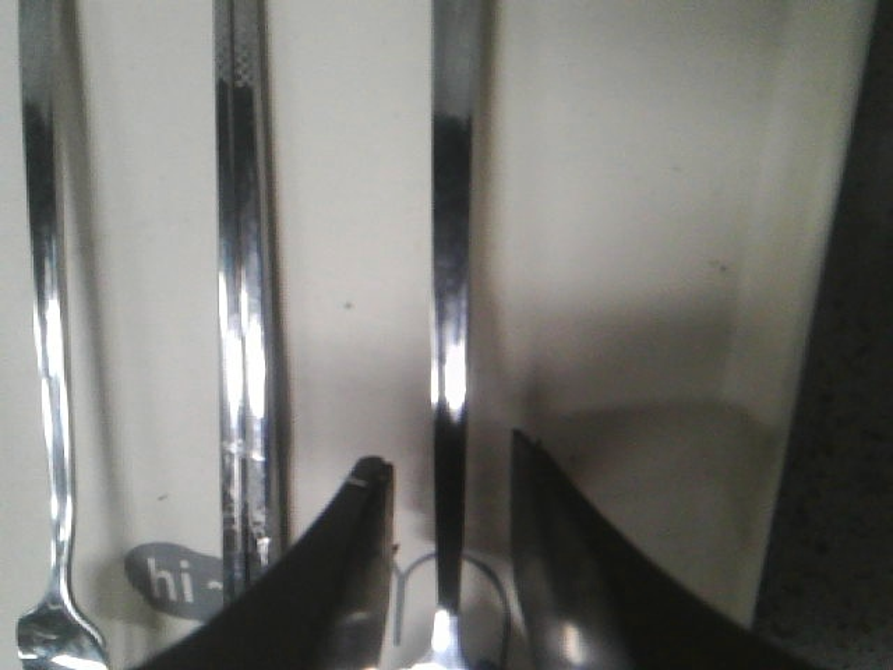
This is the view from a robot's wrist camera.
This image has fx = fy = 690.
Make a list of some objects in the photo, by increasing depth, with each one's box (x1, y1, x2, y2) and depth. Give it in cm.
- white tray: [0, 0, 873, 667]; 11.5 cm
- long metal spoon: [413, 0, 483, 670]; 11.8 cm
- long metal spoon: [213, 0, 285, 600]; 14.8 cm
- long metal spoon: [17, 0, 109, 670]; 14.9 cm

